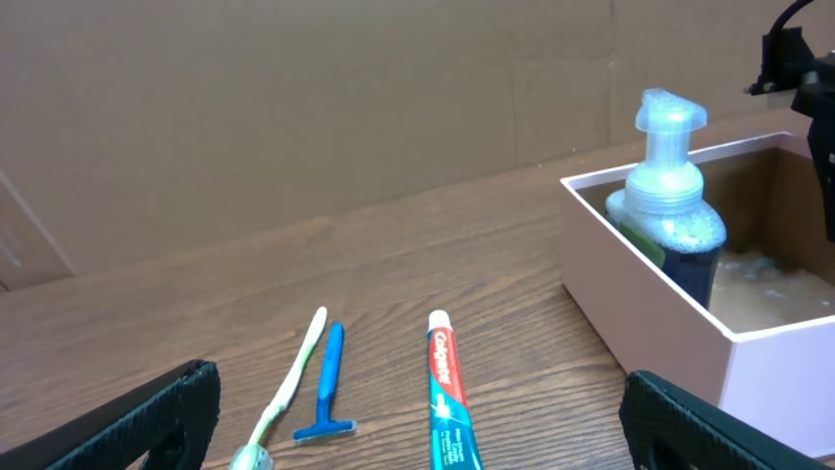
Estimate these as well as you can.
Prompt: How much more forward travel do the fingers need to be level with the bottle?
Response: 165 millimetres

Prompt: What side-to-side motion aligns the claw with the bottle?
Response: 146 millimetres right

